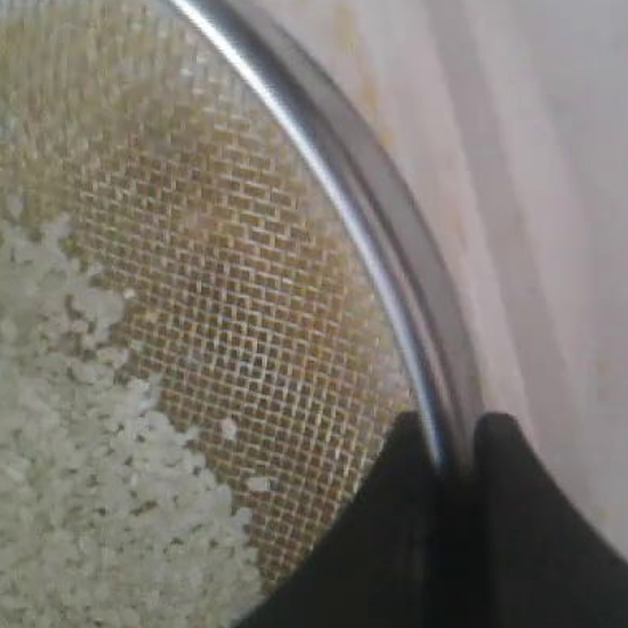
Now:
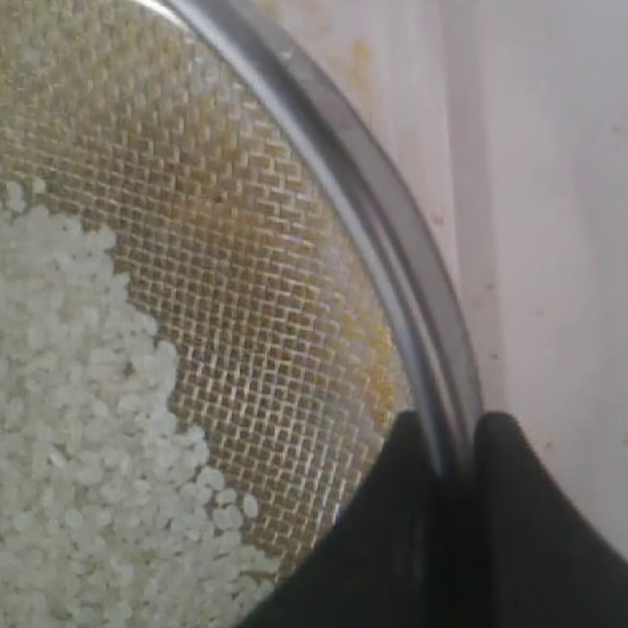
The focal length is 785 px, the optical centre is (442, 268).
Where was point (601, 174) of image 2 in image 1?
[619, 79]
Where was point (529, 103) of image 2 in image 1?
[533, 17]
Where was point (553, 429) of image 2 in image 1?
[605, 352]
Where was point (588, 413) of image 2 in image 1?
out of view
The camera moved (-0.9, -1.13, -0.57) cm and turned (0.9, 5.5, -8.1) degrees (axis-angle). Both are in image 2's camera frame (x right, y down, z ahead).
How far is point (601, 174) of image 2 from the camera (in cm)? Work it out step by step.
Match in image 1: (619, 79)
Lens distortion: small
Corrected for the turn = (619, 79) rotated by (-0.9, -5.5, 8.1) degrees = (564, 116)
Disparity in y = 116 - 174 = -58 px
Pixels from centre = 116 - 268 = -152 px
Depth = (focal length × move down - pixels from centre × move ahead) / disparity = (785 × (-1.13) - (-152) × (-0.57)) / (-58) = (-887.05 - 86.64) / (-58) = -973.69 / (-58) = 16.8 cm
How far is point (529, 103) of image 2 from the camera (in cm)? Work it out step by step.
Match in image 1: (533, 17)
Lens distortion: small
Corrected for the turn = (533, 17) rotated by (-0.9, -5.5, 8.1) degrees = (490, 42)
Disparity in y = 42 - 103 = -61 px
Pixels from centre = 42 - 268 = -226 px
Depth = (focal length × move down - pixels from centre × move ahead) / disparity = (785 × (-1.13) - (-226) × (-0.57)) / (-61) = (-887.05 - 128.82) / (-61) = -1015.87 / (-61) = 16.7 cm
